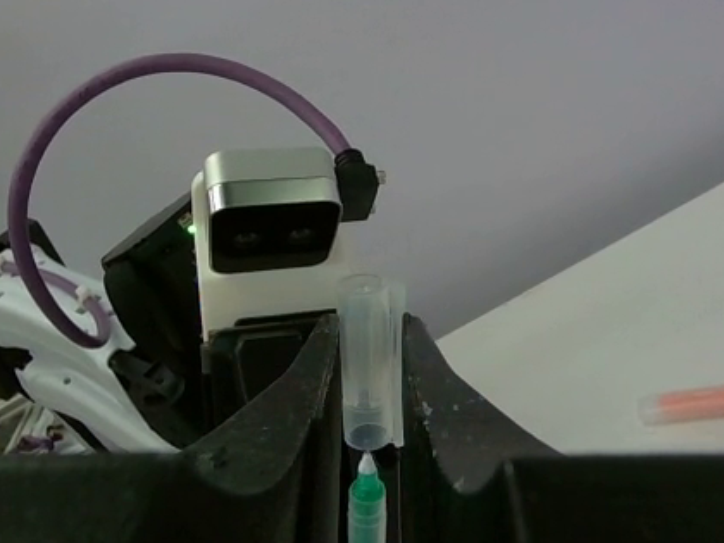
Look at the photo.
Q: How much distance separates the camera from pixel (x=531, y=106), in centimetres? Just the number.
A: 72.3
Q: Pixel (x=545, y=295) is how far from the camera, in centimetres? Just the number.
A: 72.3
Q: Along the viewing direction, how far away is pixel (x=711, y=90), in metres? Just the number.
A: 0.740
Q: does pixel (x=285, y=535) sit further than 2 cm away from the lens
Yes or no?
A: yes
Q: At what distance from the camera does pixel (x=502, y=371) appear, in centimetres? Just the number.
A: 66.0
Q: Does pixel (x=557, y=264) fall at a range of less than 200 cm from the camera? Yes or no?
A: yes
